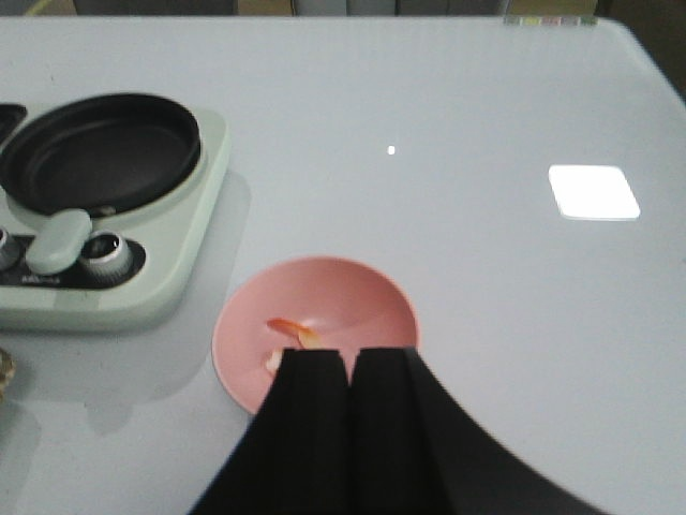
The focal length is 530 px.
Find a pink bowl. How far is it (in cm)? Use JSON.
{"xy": [346, 300], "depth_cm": 39.7}
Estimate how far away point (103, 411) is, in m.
0.375
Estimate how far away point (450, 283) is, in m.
0.447
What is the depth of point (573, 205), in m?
0.511
